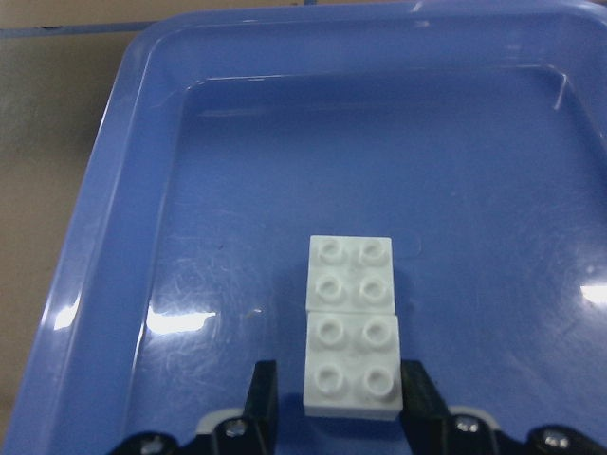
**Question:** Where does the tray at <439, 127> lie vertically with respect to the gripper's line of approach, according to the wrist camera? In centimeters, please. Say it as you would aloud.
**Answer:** ten centimetres up

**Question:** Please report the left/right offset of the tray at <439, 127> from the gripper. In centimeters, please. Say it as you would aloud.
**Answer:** six centimetres to the right

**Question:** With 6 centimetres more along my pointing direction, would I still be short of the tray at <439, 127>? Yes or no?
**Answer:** yes

